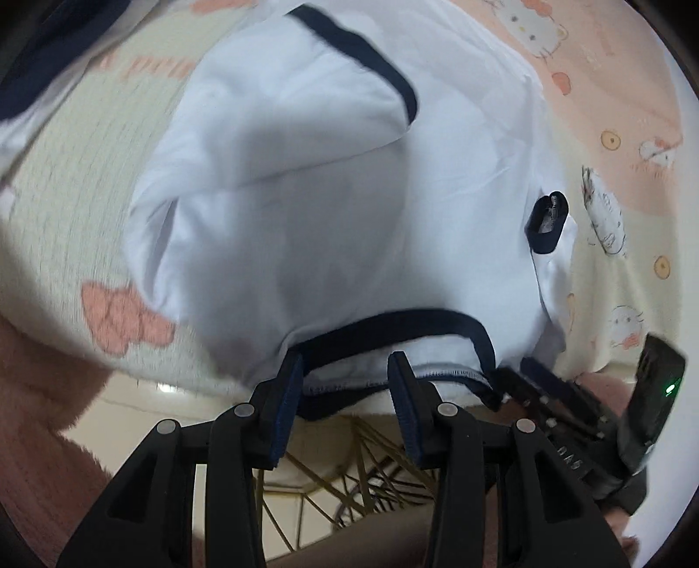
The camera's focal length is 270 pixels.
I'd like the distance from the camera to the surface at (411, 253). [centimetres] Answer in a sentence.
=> That's 14.7 cm.
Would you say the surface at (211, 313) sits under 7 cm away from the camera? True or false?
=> false
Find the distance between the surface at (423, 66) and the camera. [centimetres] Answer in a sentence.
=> I'd say 16.0 cm.
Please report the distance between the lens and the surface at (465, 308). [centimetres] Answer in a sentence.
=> It's about 16.5 cm away.
